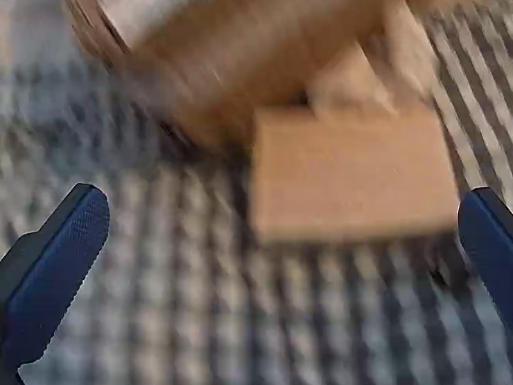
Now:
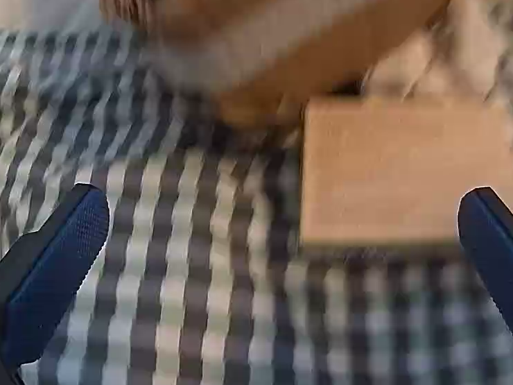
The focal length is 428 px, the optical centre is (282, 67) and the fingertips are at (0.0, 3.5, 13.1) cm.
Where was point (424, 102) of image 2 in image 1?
[363, 107]
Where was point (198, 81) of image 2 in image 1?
[165, 107]
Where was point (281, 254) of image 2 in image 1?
[249, 250]
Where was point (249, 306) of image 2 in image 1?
[225, 296]
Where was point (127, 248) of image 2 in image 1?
[116, 252]
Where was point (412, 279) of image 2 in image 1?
[366, 270]
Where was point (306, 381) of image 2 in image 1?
[280, 362]
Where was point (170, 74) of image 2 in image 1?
[142, 100]
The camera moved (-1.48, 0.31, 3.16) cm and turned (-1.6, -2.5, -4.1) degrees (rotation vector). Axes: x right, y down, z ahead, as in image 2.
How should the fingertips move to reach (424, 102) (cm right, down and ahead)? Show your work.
In image 1: (363, 107)
Lens distortion: too large to triangulate
Estimated depth ≈ 20.3 cm
Right of the camera ≈ 7.0 cm
Down from the camera ≈ 1.7 cm
From the fingertips = (right, down, depth) - fingertips = (7.0, 1.7, 20.3) - (0.0, 3.5, 13.1) = (7.0, -1.8, 7.2) cm
Would closing now pinch that exact spot? no
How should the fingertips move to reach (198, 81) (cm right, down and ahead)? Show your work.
In image 1: (165, 107)
Lens distortion: too large to triangulate
Estimated depth ≈ 15.9 cm
Right of the camera = (x - centre x) × depth / focal length = (198 - 282) × 15.9 / 428 = -3.1 cm
Down from the camera = (y - centre y) × depth / focal length = (81 - 67) × 15.9 / 428 = 0.5 cm
From the fingertips = (right, down, depth) - fingertips = (-3.1, 0.5, 15.9) - (0.0, 3.5, 13.1) = (-3.1, -3.0, 2.8) cm
Would closing now pinch that exact spot? no
